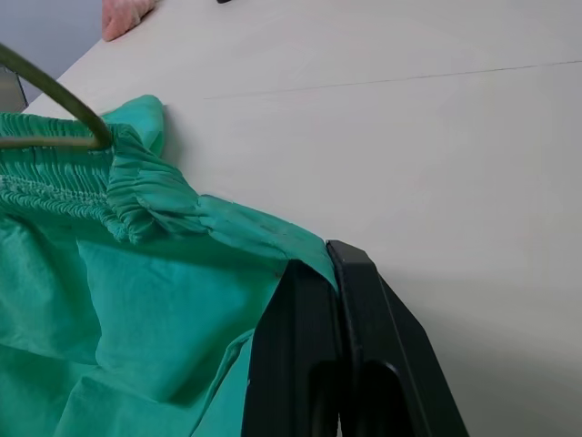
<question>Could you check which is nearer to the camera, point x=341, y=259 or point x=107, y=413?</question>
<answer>point x=341, y=259</answer>
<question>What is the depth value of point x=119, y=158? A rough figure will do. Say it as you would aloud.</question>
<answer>nine centimetres</answer>
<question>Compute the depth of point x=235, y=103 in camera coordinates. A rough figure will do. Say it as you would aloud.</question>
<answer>thirty-five centimetres</answer>
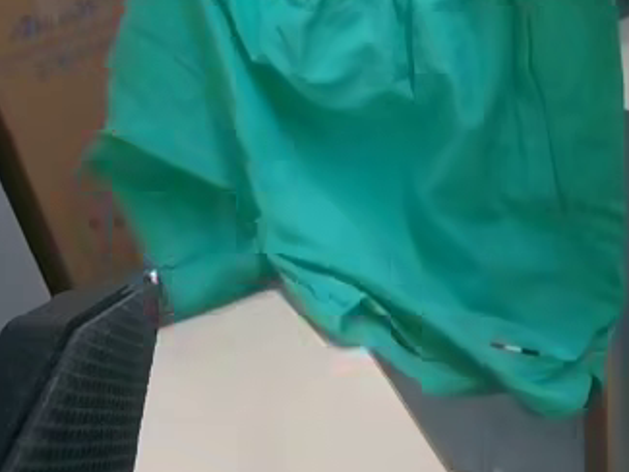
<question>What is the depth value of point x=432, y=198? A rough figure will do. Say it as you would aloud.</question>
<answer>forty-six centimetres</answer>
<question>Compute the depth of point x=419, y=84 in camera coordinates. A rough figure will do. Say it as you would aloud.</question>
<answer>forty-two centimetres</answer>
